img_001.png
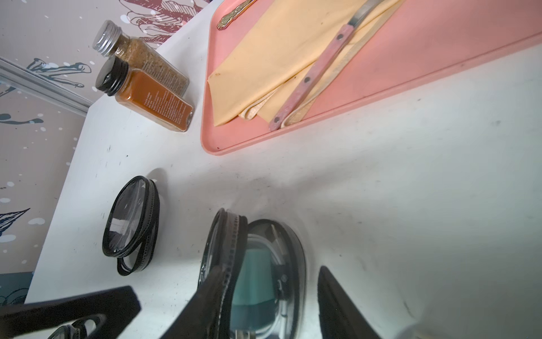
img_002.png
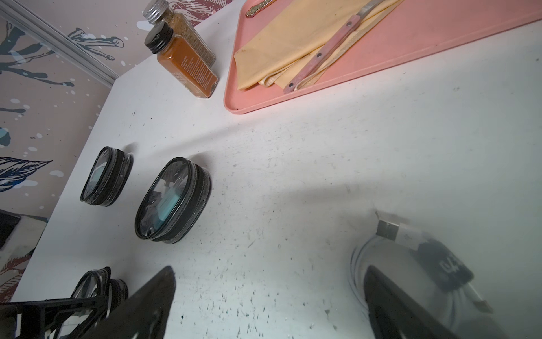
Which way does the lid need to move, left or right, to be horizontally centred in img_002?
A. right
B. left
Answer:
A
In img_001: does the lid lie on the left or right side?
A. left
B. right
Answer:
A
